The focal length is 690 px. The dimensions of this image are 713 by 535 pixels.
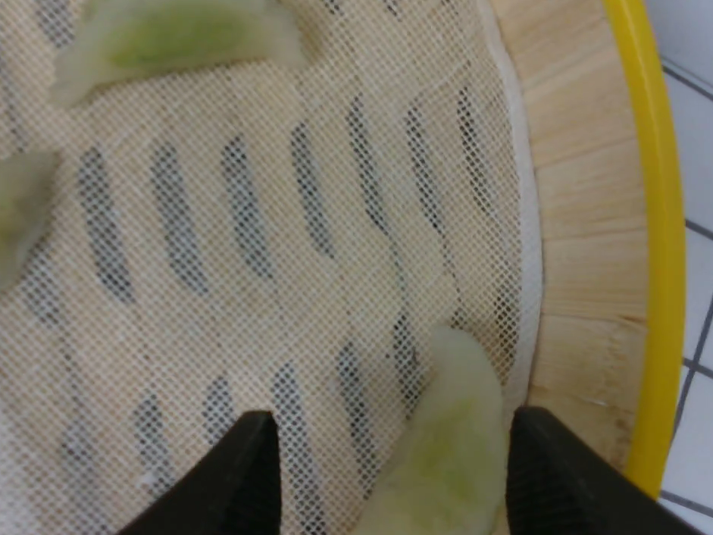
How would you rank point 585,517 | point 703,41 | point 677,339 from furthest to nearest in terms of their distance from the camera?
point 703,41 > point 677,339 > point 585,517

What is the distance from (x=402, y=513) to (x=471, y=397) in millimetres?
29

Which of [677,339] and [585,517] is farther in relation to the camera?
[677,339]

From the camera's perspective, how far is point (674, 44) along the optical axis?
0.20m

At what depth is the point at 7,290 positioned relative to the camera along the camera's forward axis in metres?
0.13

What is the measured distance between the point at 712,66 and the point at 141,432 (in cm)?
18.9

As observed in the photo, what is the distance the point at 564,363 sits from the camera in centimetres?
15.1

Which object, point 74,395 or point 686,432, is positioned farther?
point 686,432

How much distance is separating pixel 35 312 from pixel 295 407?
55 mm

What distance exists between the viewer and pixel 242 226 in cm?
14.4

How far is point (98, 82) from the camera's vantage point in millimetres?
136

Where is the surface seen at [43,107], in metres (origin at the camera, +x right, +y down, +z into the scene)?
(-0.060, -0.031, 0.134)

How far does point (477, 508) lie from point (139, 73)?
0.366 feet

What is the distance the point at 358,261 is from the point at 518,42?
6.0 cm

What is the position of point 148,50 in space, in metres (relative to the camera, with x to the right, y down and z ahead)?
(-0.040, -0.042, 0.134)

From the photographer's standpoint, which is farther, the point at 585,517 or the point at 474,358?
the point at 474,358

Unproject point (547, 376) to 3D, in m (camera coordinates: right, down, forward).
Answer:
(0.044, 0.025, 0.157)

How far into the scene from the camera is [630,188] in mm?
132

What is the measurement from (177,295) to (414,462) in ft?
0.20

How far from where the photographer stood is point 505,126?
15.9 cm

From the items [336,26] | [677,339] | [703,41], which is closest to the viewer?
[677,339]

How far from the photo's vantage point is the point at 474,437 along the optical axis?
148mm

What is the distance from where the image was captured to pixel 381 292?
15.4cm
